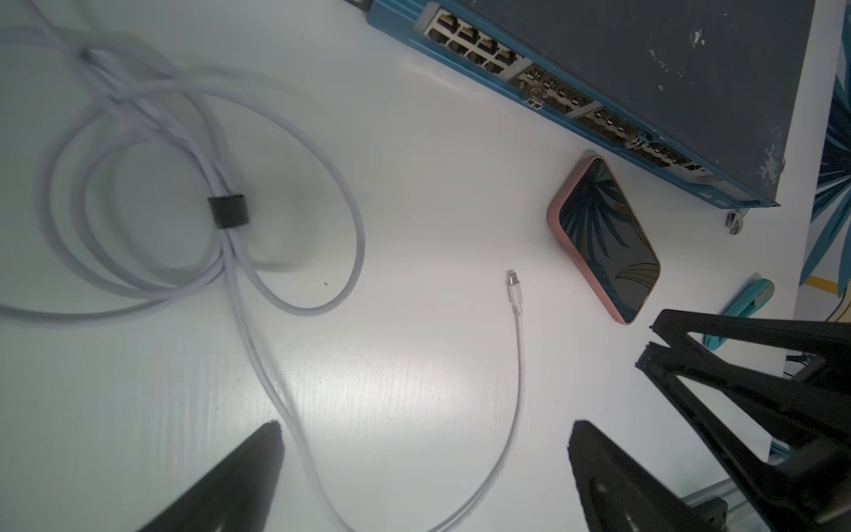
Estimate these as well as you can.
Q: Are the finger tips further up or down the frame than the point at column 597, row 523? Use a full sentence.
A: In the frame, the finger tips appear further up.
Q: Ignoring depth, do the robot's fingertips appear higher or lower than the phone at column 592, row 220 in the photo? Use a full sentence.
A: In the photo, the robot's fingertips appear lower than the phone at column 592, row 220.
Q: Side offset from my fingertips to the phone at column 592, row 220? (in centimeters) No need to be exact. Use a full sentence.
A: The lateral offset of the phone at column 592, row 220 from the gripper fingertips is 14 cm to the right.
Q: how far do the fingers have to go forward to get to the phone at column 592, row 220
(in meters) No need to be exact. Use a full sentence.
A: Projected onto the approach axis, the distance from the fingertips to the phone at column 592, row 220 comes to 0.18 m.
